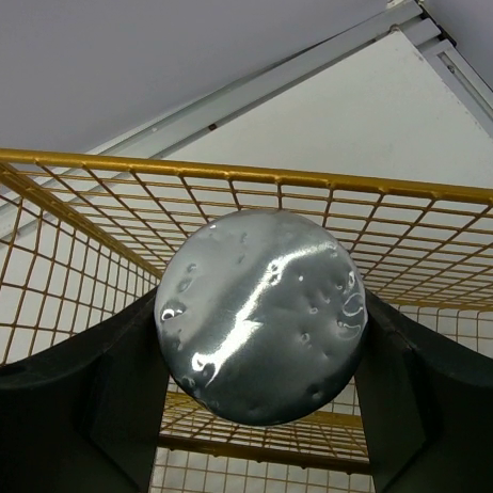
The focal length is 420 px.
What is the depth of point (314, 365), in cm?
10.1
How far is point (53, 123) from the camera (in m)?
0.334
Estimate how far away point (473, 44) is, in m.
0.404
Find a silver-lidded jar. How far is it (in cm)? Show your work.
Location: (260, 308)
Endpoints: (260, 210), (260, 425)
Apparent size = 425 − 210 = 215 px
Real size ≈ 5.3 cm
Distance = focal length × real size / apparent size = 420 × 5.3 / 215 = 10.4 cm
